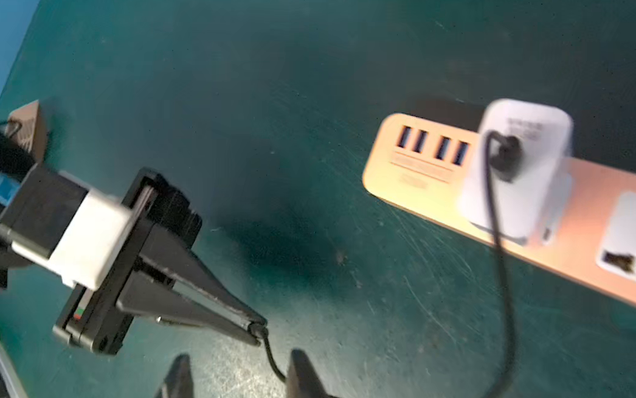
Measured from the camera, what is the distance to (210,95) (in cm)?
37.7

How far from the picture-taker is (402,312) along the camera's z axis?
273mm

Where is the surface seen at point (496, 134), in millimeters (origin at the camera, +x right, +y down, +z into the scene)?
(71, -26, 187)

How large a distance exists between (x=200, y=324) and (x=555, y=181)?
17.3cm

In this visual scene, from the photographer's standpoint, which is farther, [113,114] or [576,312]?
[113,114]

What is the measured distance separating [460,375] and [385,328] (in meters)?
0.043

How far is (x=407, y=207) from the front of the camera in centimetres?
25.1

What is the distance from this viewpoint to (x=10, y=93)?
0.590 meters

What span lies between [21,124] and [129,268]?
0.457 meters

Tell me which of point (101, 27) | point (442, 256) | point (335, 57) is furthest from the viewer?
point (101, 27)

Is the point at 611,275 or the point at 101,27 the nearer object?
the point at 611,275

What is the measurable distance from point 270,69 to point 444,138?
0.545 feet

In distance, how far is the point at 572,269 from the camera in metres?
0.217

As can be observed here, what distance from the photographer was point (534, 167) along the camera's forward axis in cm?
18.3

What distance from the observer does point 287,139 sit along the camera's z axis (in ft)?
1.080

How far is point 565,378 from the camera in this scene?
0.238m

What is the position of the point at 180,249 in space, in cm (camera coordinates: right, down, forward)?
(-7.8, 2.6, 22.2)

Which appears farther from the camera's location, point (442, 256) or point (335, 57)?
point (335, 57)

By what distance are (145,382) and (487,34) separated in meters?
0.362

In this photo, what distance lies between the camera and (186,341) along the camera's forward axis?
337 mm

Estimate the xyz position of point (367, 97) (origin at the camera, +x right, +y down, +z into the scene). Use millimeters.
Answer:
(33, -71, 307)

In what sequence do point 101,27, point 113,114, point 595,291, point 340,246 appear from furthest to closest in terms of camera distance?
point 101,27 > point 113,114 > point 340,246 > point 595,291

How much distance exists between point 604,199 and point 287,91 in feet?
0.689
